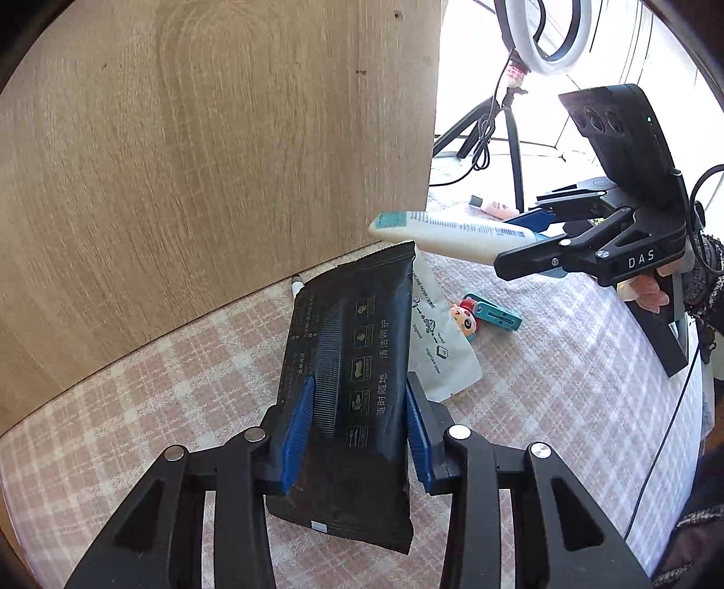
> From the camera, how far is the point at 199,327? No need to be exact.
Close to 0.20 m.
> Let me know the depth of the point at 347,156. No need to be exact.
That's 0.20 m.
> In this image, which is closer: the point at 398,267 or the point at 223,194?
Looks like the point at 398,267.
